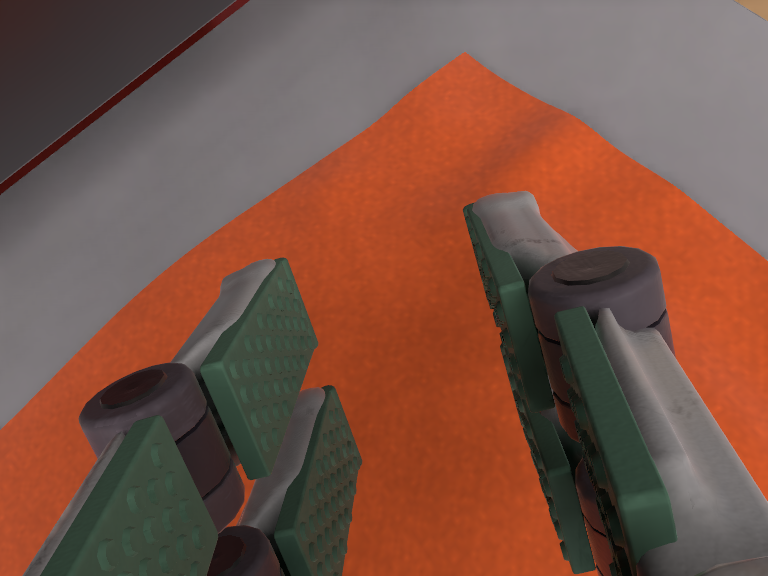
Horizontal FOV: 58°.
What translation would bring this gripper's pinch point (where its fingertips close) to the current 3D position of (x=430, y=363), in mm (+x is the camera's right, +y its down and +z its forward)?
(7, 2, 50)

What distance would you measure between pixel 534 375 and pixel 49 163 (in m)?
0.202

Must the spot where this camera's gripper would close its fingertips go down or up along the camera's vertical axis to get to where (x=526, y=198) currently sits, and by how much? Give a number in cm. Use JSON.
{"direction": "up", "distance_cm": 3.4}

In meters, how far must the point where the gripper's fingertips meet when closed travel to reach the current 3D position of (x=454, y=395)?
0.048

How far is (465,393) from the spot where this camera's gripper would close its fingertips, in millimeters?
49

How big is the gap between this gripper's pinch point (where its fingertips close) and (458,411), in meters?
0.048

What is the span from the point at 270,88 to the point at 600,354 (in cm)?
18.2

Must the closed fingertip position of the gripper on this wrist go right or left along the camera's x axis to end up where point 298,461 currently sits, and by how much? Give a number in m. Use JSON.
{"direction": "left", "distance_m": 0.020}

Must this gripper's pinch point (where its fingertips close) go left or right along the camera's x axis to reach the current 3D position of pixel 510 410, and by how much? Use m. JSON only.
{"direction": "right", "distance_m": 0.026}

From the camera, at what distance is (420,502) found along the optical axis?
166 millimetres

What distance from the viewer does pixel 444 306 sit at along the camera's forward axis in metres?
0.183

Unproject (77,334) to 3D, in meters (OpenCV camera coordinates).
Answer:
(-0.092, 0.014, 0.207)

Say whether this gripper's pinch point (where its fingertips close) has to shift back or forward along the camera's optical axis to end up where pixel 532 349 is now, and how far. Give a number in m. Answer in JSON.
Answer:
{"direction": "back", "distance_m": 0.034}

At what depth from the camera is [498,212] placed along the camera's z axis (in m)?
0.119

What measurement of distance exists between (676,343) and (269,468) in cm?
10.5

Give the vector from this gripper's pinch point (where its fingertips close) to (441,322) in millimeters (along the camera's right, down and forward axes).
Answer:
(11, -9, 54)

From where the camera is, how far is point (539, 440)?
0.109 m

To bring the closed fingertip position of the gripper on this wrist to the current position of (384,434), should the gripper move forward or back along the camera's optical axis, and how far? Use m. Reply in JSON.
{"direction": "forward", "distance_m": 0.046}

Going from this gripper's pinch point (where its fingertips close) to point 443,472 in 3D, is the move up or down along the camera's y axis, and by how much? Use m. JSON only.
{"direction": "down", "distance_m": 0.027}

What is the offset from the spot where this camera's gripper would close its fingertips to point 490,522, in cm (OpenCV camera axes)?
(2.0, 3.7, 3.3)
